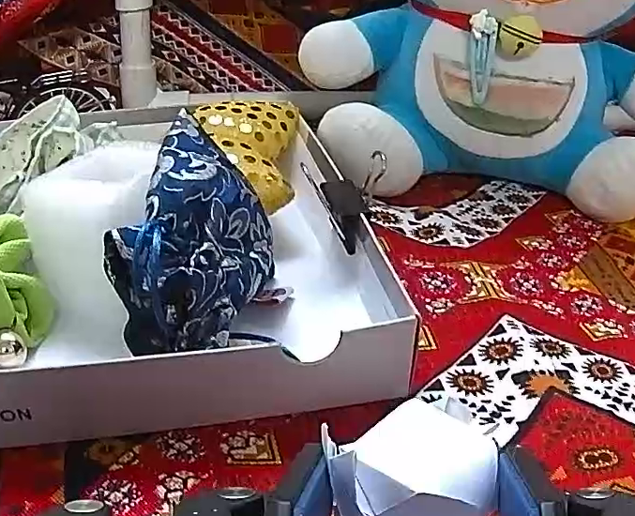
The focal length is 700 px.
Input: How far away does the white tray at pixel (69, 402) sit from the point where this was shot?
Output: 0.210 metres.
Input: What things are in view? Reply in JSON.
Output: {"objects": ["white box", "navy patterned pouch", "yellow sequined fabric item", "black binder clip", "blue and white plush toy", "green fabric item", "white folded paper wad", "white pole", "patterned red cloth", "gripper"]}
Input: What depth would a depth sensor at the camera report for the spot at (450, 334)?
Output: 0.278 metres.
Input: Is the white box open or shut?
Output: The white box is open at the top.
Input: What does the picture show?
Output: A gripper holds a folded white paper wad over a patterned red cloth, near an open white box of fabric items and a blue and white plush toy.
Input: Guess how far the pale blue-white folded paper wad at pixel (416, 486) is from the lens.
Output: 0.127 metres.
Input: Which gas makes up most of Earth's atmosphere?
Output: Nitrogen
Input: Tell me the distance between the camera and the Doraemon plush at pixel (510, 12).
Output: 0.341 metres.
